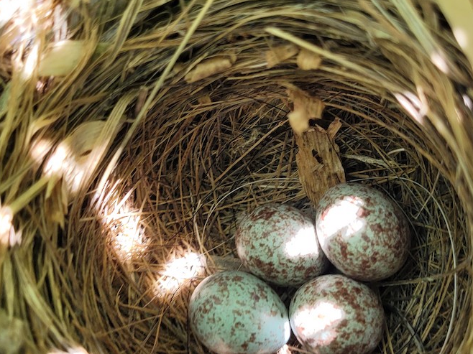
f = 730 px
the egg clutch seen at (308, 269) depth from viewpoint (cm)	19
